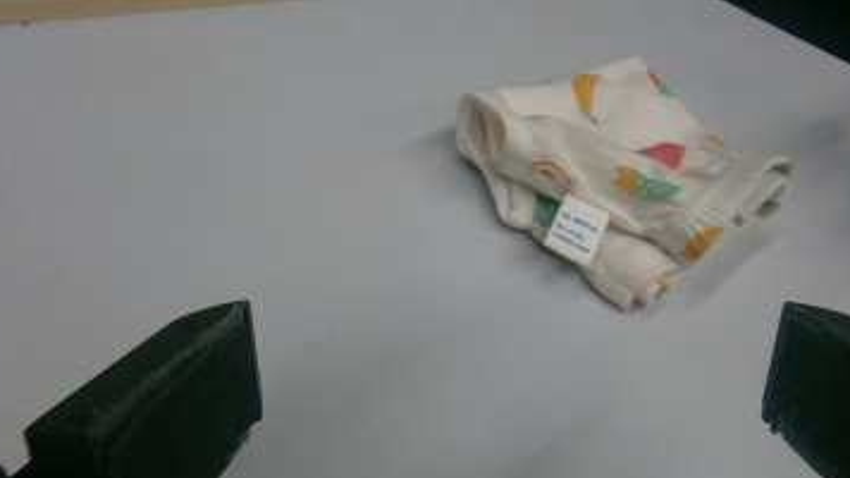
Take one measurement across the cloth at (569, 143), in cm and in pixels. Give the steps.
Actual span: about 13.0 cm
Opposite edges: (487, 89), (720, 243)
Span in the image = sqrt((720 - 487)^2 + (243 - 89)^2) = 279 px
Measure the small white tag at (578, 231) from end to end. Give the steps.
Actual span: about 1.9 cm
Opposite edges: (555, 220), (598, 241)
Span in the image = sqrt((598 - 555)^2 + (241 - 220)^2) = 48 px
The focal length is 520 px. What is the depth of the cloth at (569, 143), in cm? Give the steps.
Depth = focal length * actual span / span in the image = 520 * 13.0 / 279 = 24.2 cm
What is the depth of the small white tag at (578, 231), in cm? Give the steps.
Depth = focal length * actual span / span in the image = 520 * 1.9 / 48 = 20.6 cm
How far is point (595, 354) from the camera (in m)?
0.19
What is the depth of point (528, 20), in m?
0.40
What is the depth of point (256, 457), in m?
0.14
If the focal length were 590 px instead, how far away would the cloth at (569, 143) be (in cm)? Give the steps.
Depth = focal length * actual span / span in the image = 590 * 13.0 / 279 = 27.5 cm
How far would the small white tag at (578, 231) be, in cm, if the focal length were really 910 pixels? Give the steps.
Depth = focal length * actual span / span in the image = 910 * 1.9 / 48 = 36.0 cm
